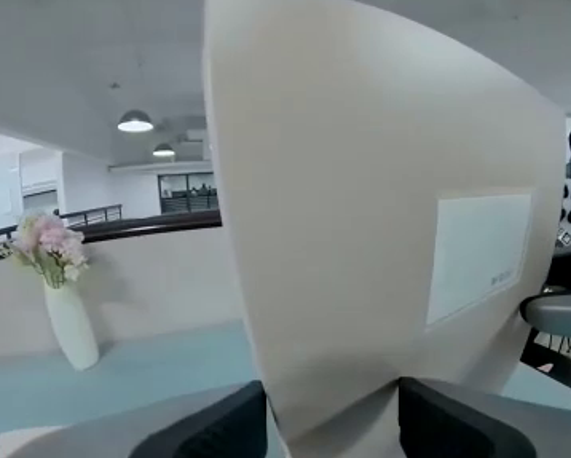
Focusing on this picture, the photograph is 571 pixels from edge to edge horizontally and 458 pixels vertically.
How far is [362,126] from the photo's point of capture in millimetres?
65

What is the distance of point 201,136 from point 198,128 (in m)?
0.221

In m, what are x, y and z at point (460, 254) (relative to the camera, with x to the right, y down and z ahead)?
(0.074, 0.009, 0.085)

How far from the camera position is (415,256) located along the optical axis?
0.257ft

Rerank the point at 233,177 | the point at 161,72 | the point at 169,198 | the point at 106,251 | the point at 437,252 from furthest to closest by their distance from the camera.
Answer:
the point at 169,198, the point at 161,72, the point at 106,251, the point at 437,252, the point at 233,177

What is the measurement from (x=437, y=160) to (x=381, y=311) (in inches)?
2.33

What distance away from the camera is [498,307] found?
0.097m

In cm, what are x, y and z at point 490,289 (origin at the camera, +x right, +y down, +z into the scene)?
(10.5, 2.9, 9.3)

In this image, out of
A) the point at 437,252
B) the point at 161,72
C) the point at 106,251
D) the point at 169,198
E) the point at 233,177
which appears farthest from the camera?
the point at 169,198

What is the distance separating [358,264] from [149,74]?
5028 millimetres

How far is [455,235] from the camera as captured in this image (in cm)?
8.4

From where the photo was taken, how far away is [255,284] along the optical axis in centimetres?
6.4

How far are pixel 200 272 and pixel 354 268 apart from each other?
524 millimetres

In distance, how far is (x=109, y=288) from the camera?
18.63 inches

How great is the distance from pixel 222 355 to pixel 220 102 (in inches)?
19.69

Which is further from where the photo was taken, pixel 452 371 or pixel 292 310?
pixel 452 371

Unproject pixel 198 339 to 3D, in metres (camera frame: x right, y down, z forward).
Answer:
(-0.204, 0.242, 0.504)

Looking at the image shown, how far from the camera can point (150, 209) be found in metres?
6.284

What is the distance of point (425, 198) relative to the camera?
7.6 cm

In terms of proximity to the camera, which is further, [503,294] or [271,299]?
[503,294]

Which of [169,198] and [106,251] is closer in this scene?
[106,251]

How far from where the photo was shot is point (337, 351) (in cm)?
7.4

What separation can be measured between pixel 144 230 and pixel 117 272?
107 mm
